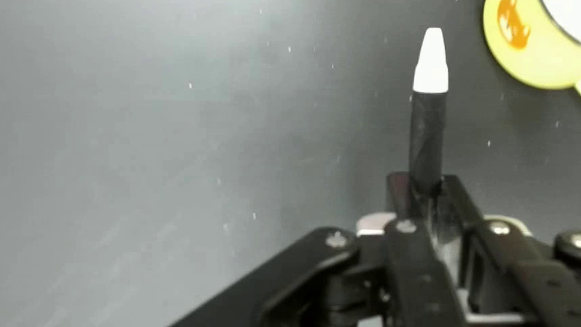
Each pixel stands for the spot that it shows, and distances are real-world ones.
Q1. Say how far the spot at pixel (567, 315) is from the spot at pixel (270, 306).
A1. roughly 55 mm

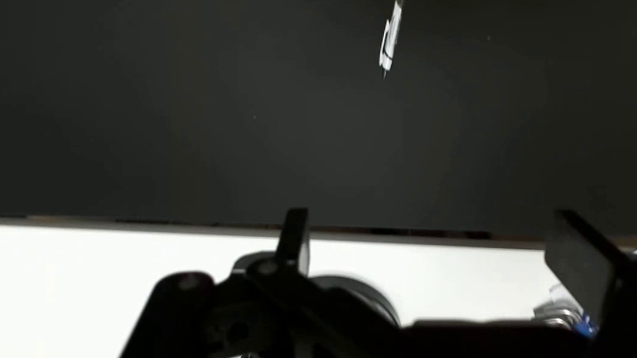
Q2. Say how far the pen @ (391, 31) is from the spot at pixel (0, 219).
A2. roughly 525 mm

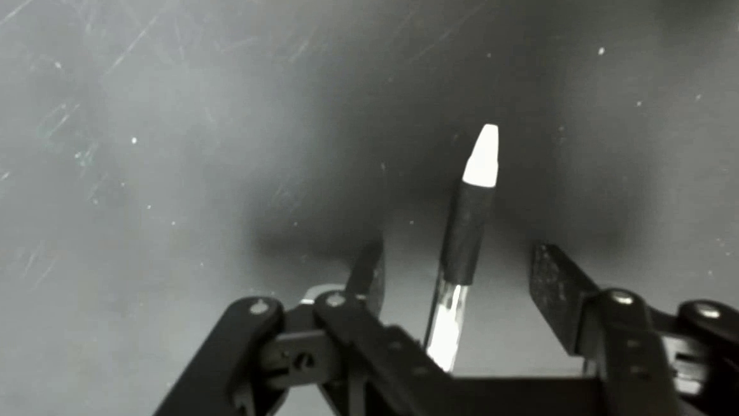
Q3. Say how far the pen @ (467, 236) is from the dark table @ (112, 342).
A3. roughly 132 mm

